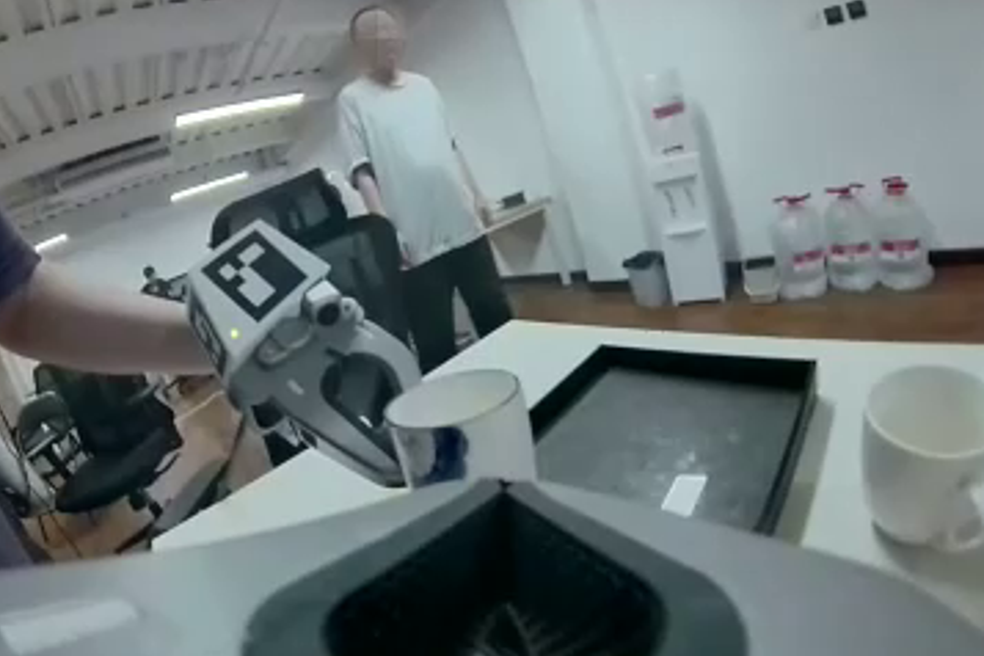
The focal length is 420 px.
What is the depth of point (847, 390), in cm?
29.5
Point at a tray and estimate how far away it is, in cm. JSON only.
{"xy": [638, 420], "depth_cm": 35.3}
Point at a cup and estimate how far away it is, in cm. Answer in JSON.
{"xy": [453, 425], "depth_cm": 19.1}
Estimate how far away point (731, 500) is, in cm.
23.7
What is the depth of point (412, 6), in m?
3.476
